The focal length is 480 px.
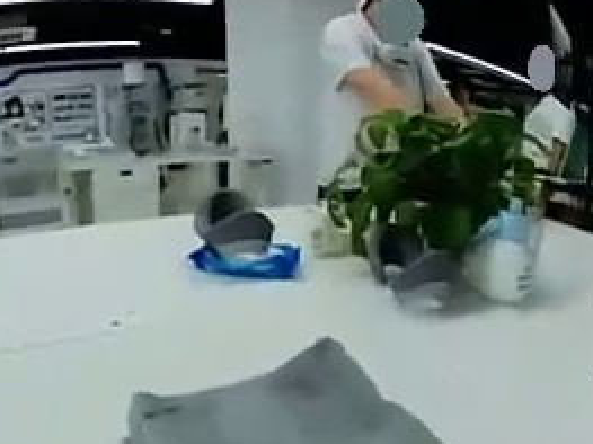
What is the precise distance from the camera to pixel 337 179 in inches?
34.05

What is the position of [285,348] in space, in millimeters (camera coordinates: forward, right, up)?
(512, -11, -137)

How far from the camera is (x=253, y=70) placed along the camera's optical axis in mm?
3815

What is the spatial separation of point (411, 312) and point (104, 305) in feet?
1.375

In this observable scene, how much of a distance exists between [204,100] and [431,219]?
5.618 m

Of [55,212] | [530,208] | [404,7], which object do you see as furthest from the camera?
[55,212]

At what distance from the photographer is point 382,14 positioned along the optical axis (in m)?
1.580

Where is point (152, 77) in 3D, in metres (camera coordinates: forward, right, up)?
(5.644, -1.706, 1.866)

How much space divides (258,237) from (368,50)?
3.688ft

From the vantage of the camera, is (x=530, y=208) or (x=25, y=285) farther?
(x=530, y=208)

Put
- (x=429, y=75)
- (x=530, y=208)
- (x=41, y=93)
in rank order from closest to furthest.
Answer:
(x=530, y=208), (x=429, y=75), (x=41, y=93)

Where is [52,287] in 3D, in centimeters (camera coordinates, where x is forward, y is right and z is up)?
(65.3, -36.7, -9.1)

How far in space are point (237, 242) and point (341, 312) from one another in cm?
20.5

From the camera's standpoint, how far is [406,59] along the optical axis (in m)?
1.693

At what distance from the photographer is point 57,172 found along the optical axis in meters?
2.586

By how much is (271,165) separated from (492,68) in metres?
3.764

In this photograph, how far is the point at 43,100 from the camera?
5327 mm

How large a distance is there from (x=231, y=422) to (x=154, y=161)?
270.2 cm

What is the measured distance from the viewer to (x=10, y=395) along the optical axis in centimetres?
36.4

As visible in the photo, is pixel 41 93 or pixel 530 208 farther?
pixel 41 93

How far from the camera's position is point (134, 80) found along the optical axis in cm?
557.2

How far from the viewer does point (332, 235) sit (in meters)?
0.858

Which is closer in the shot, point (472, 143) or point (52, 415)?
point (52, 415)
